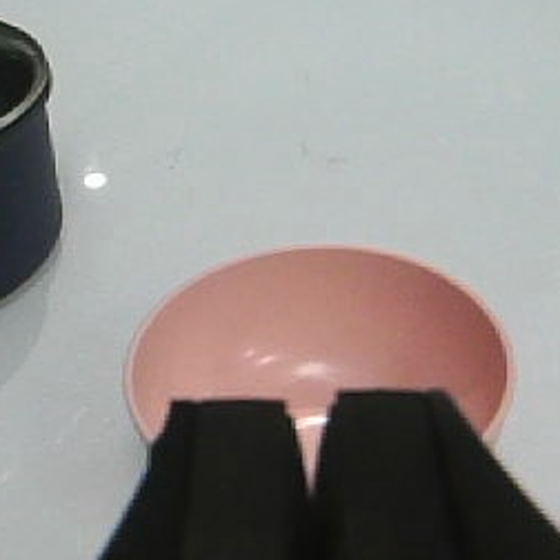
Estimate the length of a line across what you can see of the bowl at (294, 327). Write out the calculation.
Actual size ≈ 13.2 cm
Edges: (124, 384), (500, 328)
Size in pixels = sqrt((500 - 124)^2 + (384 - 328)^2) = 380 px
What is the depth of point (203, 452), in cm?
9.7
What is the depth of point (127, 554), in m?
0.083
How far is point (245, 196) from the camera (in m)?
0.579
